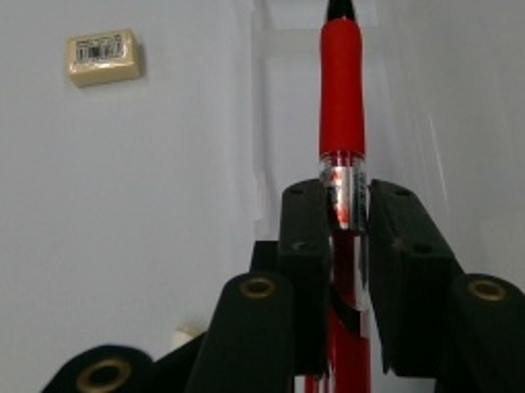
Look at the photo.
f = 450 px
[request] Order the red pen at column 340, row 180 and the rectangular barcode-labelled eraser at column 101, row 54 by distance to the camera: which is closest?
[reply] The red pen.
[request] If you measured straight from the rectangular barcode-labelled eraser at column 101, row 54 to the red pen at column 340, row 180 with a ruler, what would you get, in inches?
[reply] About 7in.
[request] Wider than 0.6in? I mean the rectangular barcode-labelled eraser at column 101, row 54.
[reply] Yes.
